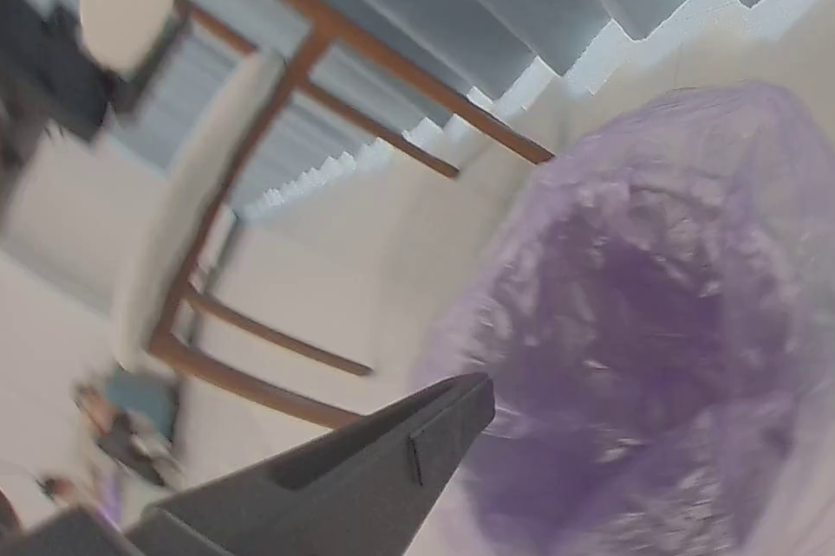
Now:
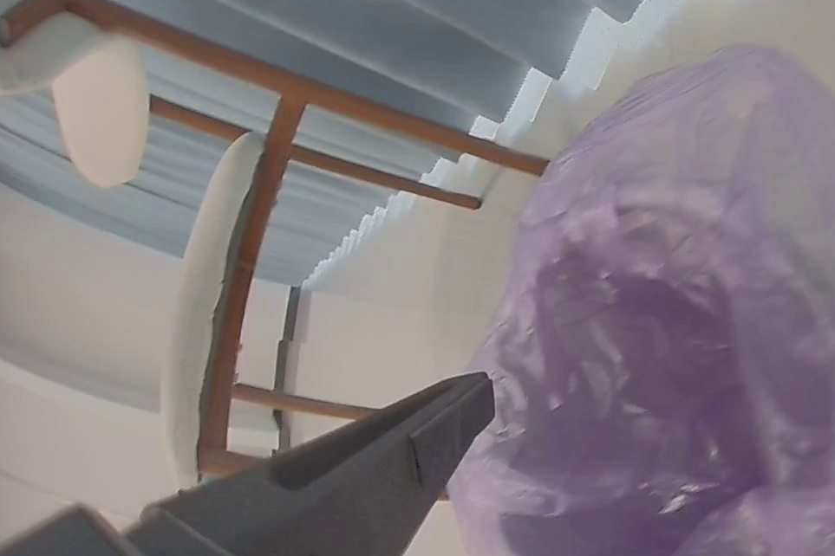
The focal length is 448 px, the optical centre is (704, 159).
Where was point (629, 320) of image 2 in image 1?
[605, 290]
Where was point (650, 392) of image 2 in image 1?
[612, 352]
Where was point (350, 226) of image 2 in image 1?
[312, 165]
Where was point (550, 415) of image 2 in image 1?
[526, 350]
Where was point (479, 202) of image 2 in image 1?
[456, 172]
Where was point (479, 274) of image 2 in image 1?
[443, 241]
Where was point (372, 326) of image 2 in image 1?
[316, 271]
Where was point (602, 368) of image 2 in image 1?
[574, 324]
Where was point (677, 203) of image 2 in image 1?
[681, 190]
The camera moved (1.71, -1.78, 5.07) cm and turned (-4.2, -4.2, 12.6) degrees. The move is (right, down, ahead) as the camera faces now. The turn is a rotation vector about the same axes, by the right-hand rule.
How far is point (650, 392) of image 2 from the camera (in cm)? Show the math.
In image 1: (612, 352)
Lens distortion: too large to triangulate
Depth ~ 22.8 cm
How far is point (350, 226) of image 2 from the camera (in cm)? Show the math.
In image 1: (312, 165)
Lens distortion: too large to triangulate
Depth ~ 143.5 cm
